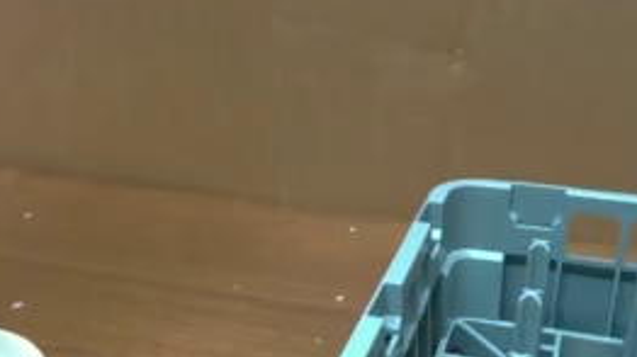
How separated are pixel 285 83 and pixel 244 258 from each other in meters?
0.149

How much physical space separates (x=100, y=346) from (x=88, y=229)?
0.598 feet

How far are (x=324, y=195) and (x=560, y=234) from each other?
27.3cm

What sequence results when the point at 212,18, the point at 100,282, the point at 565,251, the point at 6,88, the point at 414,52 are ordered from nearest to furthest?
the point at 565,251 → the point at 100,282 → the point at 414,52 → the point at 212,18 → the point at 6,88

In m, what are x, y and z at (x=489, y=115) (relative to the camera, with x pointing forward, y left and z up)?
(0.593, -0.129, 0.046)

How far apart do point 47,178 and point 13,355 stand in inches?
16.28

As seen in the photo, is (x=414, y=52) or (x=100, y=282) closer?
(x=100, y=282)

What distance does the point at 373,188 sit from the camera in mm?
645

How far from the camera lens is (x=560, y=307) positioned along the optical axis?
432mm

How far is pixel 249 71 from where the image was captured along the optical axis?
2.128 ft

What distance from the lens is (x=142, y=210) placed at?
671mm

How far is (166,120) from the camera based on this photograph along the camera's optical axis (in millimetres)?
692

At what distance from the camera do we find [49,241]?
615mm

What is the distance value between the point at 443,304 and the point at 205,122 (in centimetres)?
32.1

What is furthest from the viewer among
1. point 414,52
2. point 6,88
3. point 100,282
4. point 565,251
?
point 6,88

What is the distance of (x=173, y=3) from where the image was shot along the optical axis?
653 mm

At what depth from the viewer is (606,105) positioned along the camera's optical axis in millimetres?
561

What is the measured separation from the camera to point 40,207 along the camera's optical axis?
0.679 metres

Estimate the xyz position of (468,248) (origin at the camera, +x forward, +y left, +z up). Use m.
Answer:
(0.440, -0.084, -0.040)

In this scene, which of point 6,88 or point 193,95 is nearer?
point 193,95

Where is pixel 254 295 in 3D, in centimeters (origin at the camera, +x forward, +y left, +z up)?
(53.2, 4.3, -8.0)

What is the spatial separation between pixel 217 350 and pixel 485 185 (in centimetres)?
18.6
